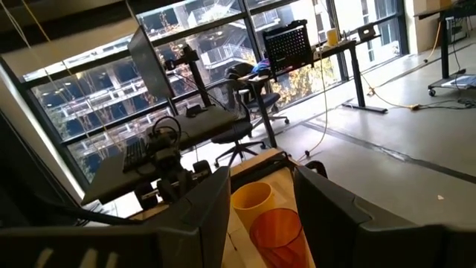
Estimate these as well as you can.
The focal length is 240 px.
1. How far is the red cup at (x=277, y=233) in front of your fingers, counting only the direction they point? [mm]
240 mm
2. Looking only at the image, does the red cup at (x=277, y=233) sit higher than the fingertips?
No
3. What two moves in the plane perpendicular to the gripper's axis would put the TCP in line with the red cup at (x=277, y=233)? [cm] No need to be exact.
Right 5 cm, then down 26 cm
